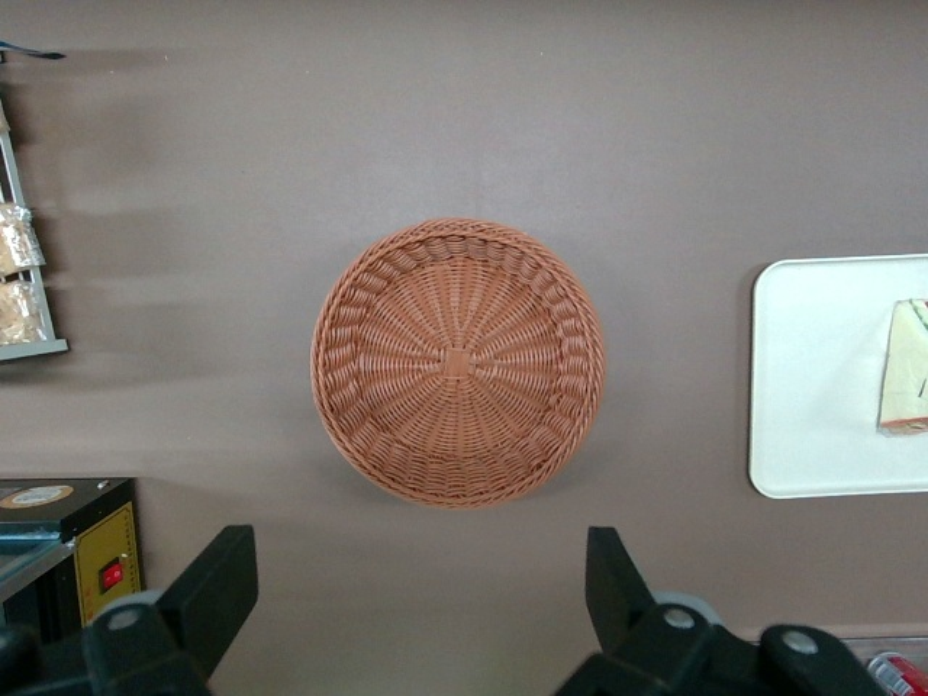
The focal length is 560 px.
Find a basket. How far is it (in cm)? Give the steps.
Location: (458, 363)
Edge pixels: (312, 363), (603, 363)
Size in the image = 603 - 312 = 291 px
Physical size ≈ 28.9 cm
Depth = focal length * physical size / size in the image = 560 * 28.9 / 291 = 55.6 cm
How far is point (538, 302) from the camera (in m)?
0.59
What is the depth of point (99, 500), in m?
0.56
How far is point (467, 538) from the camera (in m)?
0.64
